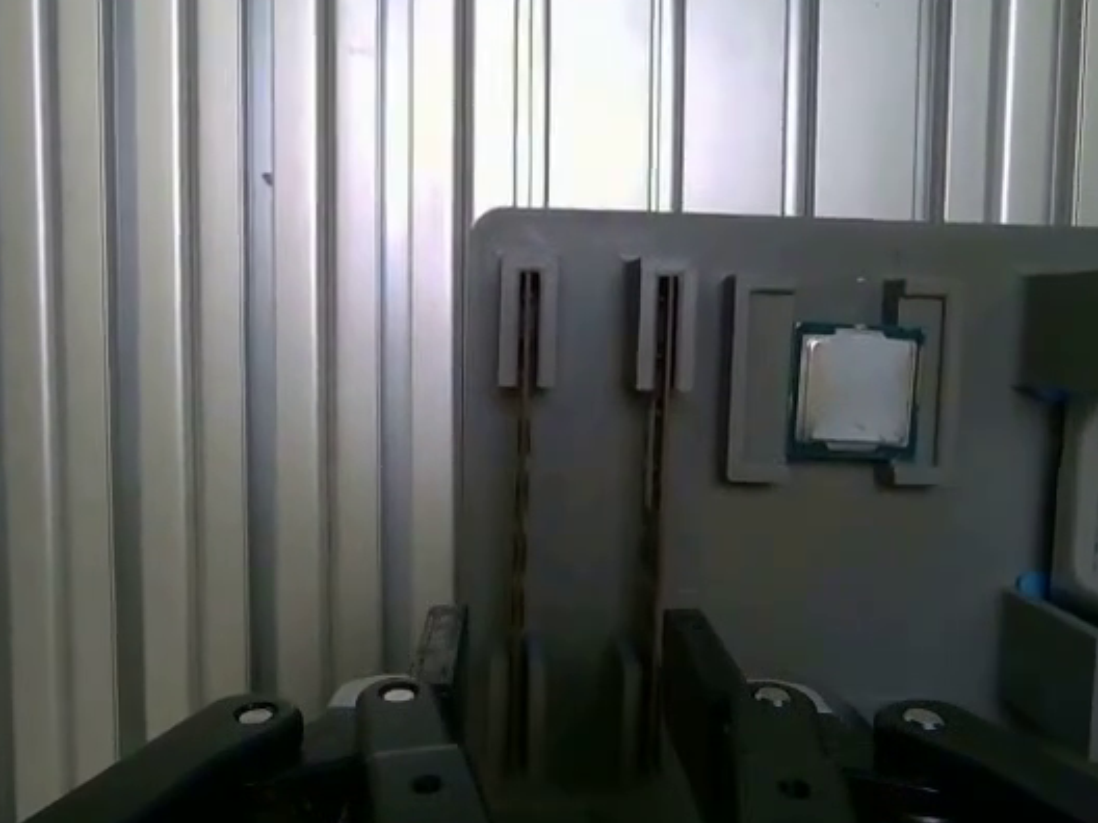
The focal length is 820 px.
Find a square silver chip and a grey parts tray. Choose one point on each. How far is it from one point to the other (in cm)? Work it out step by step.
Square silver chip: pixel (855, 373), depth ≈ 22.3 cm
Grey parts tray: pixel (847, 576), depth ≈ 23.9 cm
Gap in the image plane ≈ 6.0 cm
Depth gap = 23.9 - 22.3 = 1.6 cm
Total distance = √(gap in the image plane² + depth gap²) = √(6.0² + 1.6²) = 6.2 cm
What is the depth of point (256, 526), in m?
0.244
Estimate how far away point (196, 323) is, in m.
0.240
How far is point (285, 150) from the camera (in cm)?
23.7
